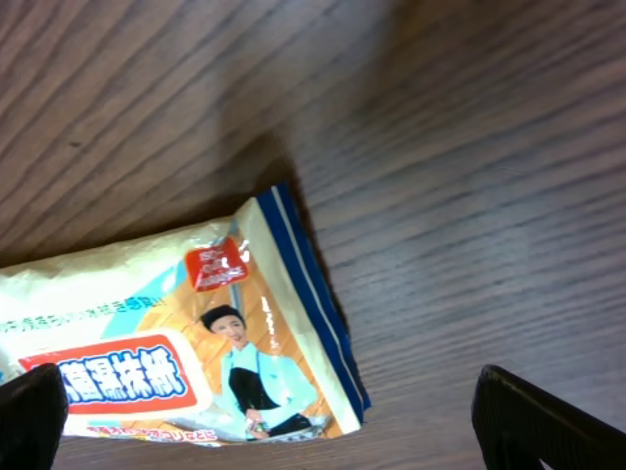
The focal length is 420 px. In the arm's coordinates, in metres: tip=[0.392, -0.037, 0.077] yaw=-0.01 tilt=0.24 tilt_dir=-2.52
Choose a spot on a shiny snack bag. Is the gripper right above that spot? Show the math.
Shiny snack bag: at (180, 319)
Spot straight below the gripper: (311, 206)
Offset right in the picture: about -0.050 m
Offset up in the picture: about -0.046 m
Picture right, in the arm's axes = (cos(yaw), sin(yaw)) = (cos(-0.01), sin(-0.01)) = (1.000, -0.010)
Picture up, in the arm's axes = (-sin(yaw), cos(yaw)) = (0.010, 1.000)
Move = offset right * picture right + offset up * picture up = -0.050 * (1.000, -0.010) + (-0.046) * (0.010, 1.000) = (-0.050, -0.045) m
Target = tip + move = (0.392, -0.037) + (-0.050, -0.045) = (0.342, -0.082) m
Distance to move = sqrt((-0.050)^2 + (-0.045)^2) = 0.067 m
Lined up (within 0.02 m)? 0.067 >= 0.02, so no
